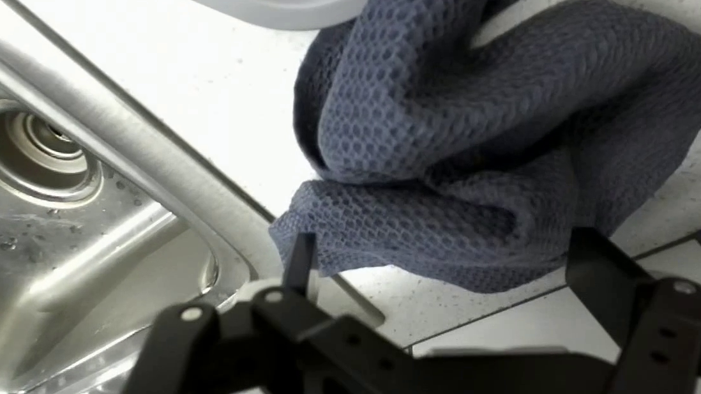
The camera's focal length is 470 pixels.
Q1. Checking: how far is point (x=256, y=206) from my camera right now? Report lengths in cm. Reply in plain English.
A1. Roughly 27.1cm.

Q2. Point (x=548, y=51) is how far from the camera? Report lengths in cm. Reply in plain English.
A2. 15.9cm.

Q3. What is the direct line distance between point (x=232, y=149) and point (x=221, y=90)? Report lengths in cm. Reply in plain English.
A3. They're about 3.4cm apart.

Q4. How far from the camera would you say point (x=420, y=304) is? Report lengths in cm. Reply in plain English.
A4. 32.3cm.

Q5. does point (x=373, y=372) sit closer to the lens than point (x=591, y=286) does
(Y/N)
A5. Y.

